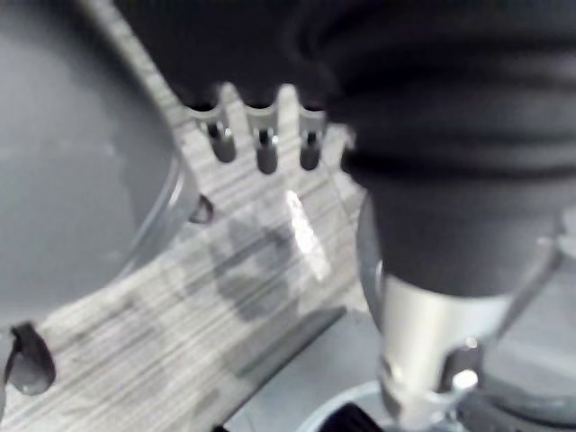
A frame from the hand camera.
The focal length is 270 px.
**From the camera, how far is point 102,205? I need it in inches. No need to be exact. Number only.**
4

**Can you tell how far point 7,371 is from the camera? I need it in inches. No need to be exact. Number only.**
17

**How far is it from point 220,282 over to point 102,205? I need it in inches. No need to be exact. Number only.**
22

**Which is the closer of the two, point 220,282 or point 451,325?**
point 451,325

**Depth of point 292,219 from the viewer? I need it in inches. No need to be exact. Number only.**
28

**4 inches — is point 204,17 closer than that to the camera? True or false?**
true

